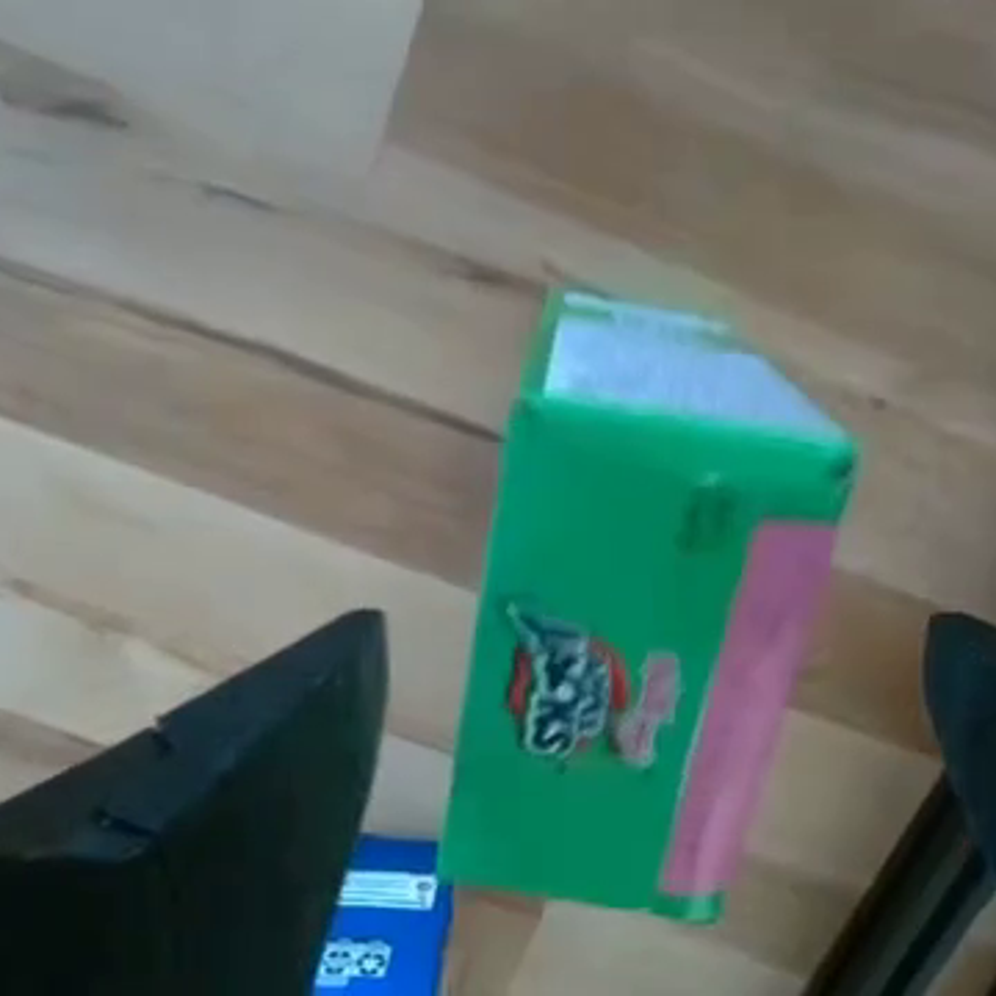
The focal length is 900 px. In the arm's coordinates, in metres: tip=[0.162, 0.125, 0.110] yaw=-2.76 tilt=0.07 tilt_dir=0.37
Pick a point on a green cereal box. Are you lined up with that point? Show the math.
Green cereal box: at (648, 668)
Spot straight below the gripper: (664, 631)
Error right in the picture ≈ -0.001 m
Error up in the picture ≈ -0.006 m
Picture right, in the arm's axes = (cos(yaw), sin(yaw)) = (cos(-2.76), sin(-2.76)) = (-0.928, -0.372)
Picture up, in the arm's axes = (-sin(yaw), cos(yaw)) = (0.372, -0.928)
Move = error right × picture right + error up × picture up = -0.001 × (-0.928, -0.372) + (-0.006) × (0.372, -0.928) = (-0.001, 0.006) m
Goal = tip + move = (0.162, 0.125) + (-0.001, 0.006) = (0.161, 0.131) m
Distance to move = √((-0.001)² + 0.006²) = 0.006 m
Lined up (within 0.02 m)? 0.006 < 0.02, so yes
